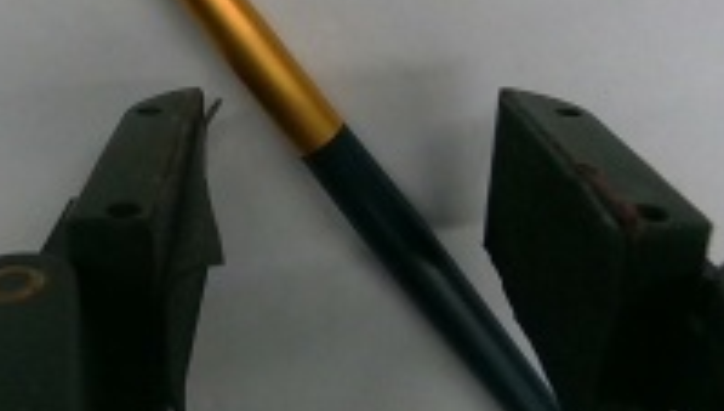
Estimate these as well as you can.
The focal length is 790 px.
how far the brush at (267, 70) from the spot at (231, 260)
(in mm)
approx. 28 millimeters
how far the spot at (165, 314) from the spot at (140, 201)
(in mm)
approx. 10 millimeters
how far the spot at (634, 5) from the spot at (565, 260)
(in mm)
approx. 53 millimeters
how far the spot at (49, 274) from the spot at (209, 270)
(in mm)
approx. 44 millimeters
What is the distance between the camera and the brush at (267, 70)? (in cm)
approx. 9.9 centimeters
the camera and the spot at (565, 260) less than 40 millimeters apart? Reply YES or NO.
NO
